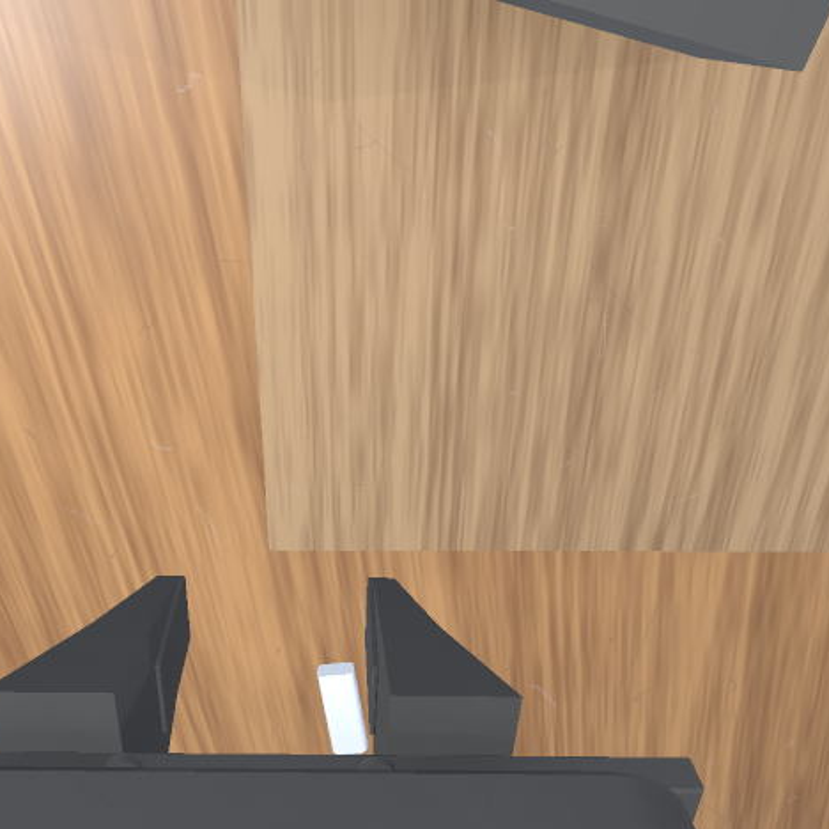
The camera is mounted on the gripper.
**For the plug near (342, 707), what's the left/right correction for the gripper?**
1.4 centimeters right

**Is the spot at (516, 211) within 3 centimeters of the gripper's line of approach?
Options: Yes | No**
No

**From the end effector's own viewpoint, up or down to point at the plug near (342, 707)?
Options: down | up**
down

**From the tips of the fingers, how far is it to the spot at (773, 583)?
Options: 13.1 centimeters | 9.3 centimeters | 18.4 centimeters | 6.6 centimeters**
18.4 centimeters

**how far ahead of the gripper tips is the plug near (342, 707) along its axis
Options: 14.6 centimeters | 7.9 centimeters | 4.3 centimeters | 2.3 centimeters**
7.9 centimeters

